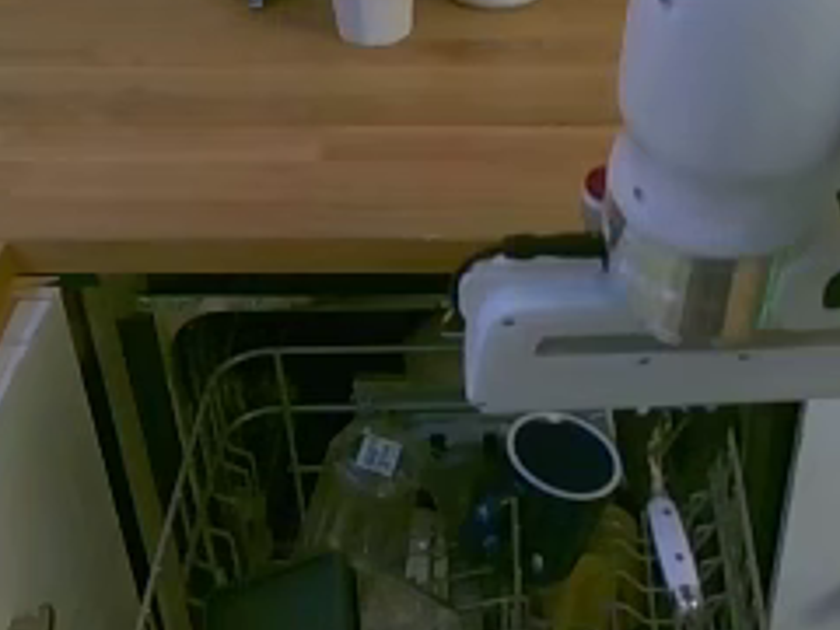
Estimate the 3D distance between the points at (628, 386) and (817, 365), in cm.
8.6
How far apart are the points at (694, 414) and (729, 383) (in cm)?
3.4
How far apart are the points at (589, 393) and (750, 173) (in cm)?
16.2
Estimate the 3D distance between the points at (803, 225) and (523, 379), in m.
0.147
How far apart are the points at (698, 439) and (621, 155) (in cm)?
18.5
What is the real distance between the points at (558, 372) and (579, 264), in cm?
5.6
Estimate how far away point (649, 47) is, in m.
0.482
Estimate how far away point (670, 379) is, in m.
0.625
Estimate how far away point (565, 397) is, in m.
0.629
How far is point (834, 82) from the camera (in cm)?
47.8
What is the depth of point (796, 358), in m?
0.620
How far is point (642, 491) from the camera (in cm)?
70.5
